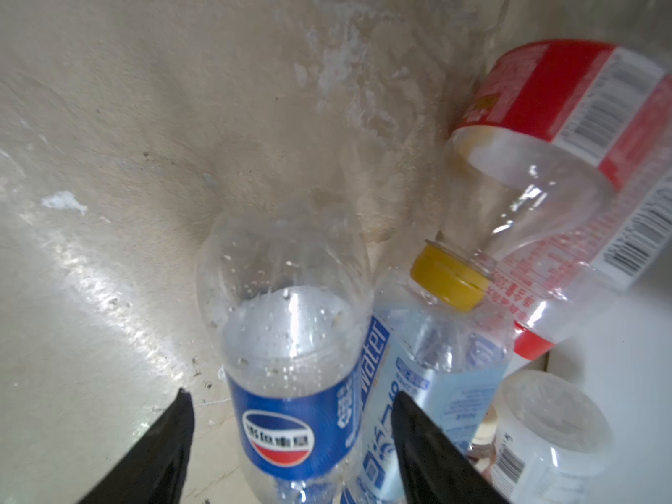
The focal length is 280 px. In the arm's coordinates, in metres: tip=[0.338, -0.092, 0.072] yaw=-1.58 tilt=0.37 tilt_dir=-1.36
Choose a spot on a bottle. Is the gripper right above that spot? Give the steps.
Bottle: pixel (289, 391)
Where the gripper would land: (295, 404)
Error right in the image ~ -0.003 m
Error up in the image ~ 0.010 m
Image right, in the arm's axes = (cos(yaw), sin(yaw)) = (cos(-1.58), sin(-1.58)) = (-0.009, -1.000)
Image up, in the arm's axes = (-sin(yaw), cos(yaw)) = (1.000, -0.009)
Move = error right * image right + error up * image up = -0.003 * (-0.009, -1.000) + 0.010 * (1.000, -0.009) = (0.010, 0.003) m
New position = tip + move = (0.338, -0.092) + (0.010, 0.003) = (0.348, -0.089) m
Length of the move = sqrt(0.010**2 + 0.003**2) = 0.010 m
Lined up (within 0.02 m)? 0.010 < 0.02, so yes
